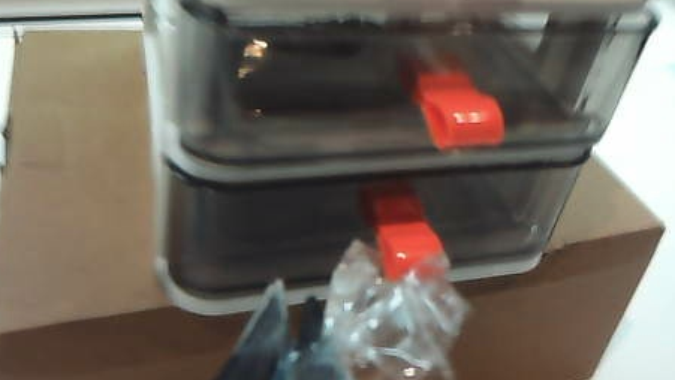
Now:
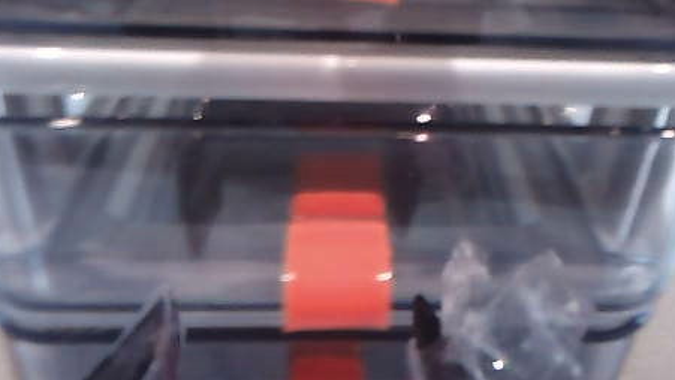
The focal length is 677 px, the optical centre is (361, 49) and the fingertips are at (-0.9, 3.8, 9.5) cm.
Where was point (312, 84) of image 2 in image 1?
[444, 5]
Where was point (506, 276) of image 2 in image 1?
[517, 132]
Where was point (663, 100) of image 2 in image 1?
[613, 14]
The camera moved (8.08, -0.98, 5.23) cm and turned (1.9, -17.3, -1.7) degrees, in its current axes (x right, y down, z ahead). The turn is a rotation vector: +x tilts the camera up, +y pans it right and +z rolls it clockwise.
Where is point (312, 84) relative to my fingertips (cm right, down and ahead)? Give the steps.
Match in image 1: (444, 5)
Lens distortion: small
Corrected for the turn = (444, 5) rotated by (-1.9, 17.3, 1.7) degrees = (667, 31)
Disparity in x = 667 − 312 = 355 px
Pixels from centre = 667 − 361 = 306 px
Depth = (focal length × move right − pixels from centre × move ahead) ÷ disparity = (677 × 8.08 − 306 × 5.23) ÷ 355 = (5470.16 − 1600.38) ÷ 355 = 3869.78 ÷ 355 = 10.9 cm
Right of the camera = (x − centre x) × depth ÷ focal length = (312 − 361) × 10.9 ÷ 677 = -0.8 cm
Down from the camera = (y − centre y) × depth ÷ focal length = (84 − 49) × 10.9 ÷ 677 = 0.6 cm
Offset = (right, down, depth) − fingertips = (-0.8, 0.6, 10.9) − (-0.9, 3.8, 9.5) = (0.1, -3.2, 1.4) cm
Between the fingers? no
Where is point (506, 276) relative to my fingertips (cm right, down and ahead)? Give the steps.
Match in image 1: (517, 132)
Lens distortion: small
Corrected for the turn = (517, 132) rotated by (-1.9, 17.3, 1.7) degrees = (754, 176)
Disparity in x = 754 − 506 = 248 px
Pixels from centre = 754 − 361 = 393 px
Depth = (focal length × move right − pixels from centre × move ahead) ÷ disparity = (677 × 8.08 − 393 × 5.23) ÷ 248 = (5470.16 − 2055.39) ÷ 248 = 3414.77 ÷ 248 = 13.8 cm
Right of the camera = (x − centre x) × depth ÷ focal length = (506 − 361) × 13.8 ÷ 677 = 3.0 cm
Down from the camera = (y − centre y) × depth ÷ focal length = (276 − 49) × 13.8 ÷ 677 = 4.6 cm
Offset = (right, down, depth) − fingertips = (3.0, 4.6, 13.8) − (-0.9, 3.8, 9.5) = (3.9, 0.8, 4.3) cm
Between the fingers? no
